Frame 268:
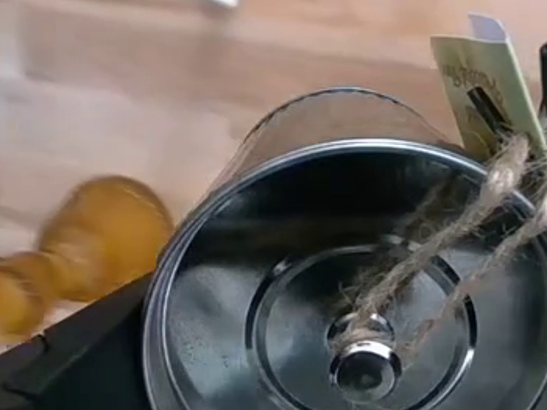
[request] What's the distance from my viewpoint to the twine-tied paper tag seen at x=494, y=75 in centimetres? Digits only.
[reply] 8.2
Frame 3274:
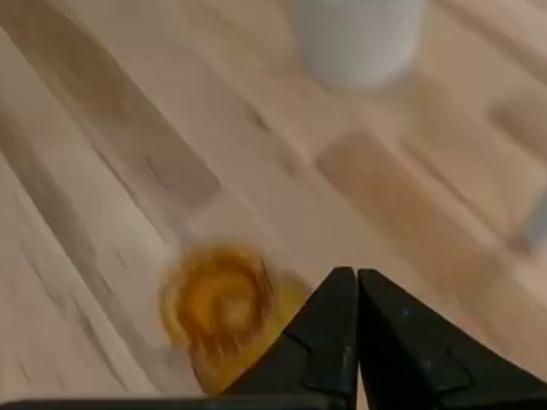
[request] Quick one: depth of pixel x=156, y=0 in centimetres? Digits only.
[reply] 35.4
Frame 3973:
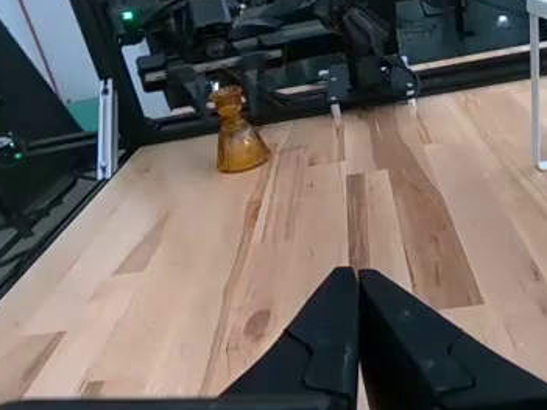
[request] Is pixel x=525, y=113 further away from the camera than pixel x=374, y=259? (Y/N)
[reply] Y
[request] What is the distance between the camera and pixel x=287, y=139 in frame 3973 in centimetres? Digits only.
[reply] 67.9
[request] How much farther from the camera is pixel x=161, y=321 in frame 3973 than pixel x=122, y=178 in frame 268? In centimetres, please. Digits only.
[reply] 9.8
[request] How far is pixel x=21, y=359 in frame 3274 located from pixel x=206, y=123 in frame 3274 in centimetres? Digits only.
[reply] 16.0
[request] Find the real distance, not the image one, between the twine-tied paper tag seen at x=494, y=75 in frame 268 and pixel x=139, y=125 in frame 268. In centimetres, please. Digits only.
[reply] 23.0
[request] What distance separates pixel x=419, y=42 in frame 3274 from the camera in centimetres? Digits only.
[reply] 30.9
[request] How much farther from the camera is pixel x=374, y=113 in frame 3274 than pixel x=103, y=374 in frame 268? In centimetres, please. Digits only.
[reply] 21.7
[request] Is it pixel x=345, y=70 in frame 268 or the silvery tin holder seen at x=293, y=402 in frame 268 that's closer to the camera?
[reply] silvery tin holder seen at x=293, y=402 in frame 268
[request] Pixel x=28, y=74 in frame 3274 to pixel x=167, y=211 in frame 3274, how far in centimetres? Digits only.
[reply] 14.8
